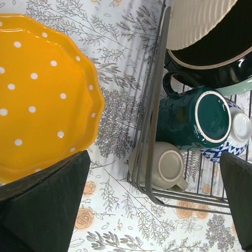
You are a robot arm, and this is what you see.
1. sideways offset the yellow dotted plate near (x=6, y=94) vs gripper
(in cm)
left by 17.2 cm
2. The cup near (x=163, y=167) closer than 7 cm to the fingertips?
no
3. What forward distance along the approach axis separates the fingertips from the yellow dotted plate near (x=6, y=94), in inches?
approximately 4.5 in
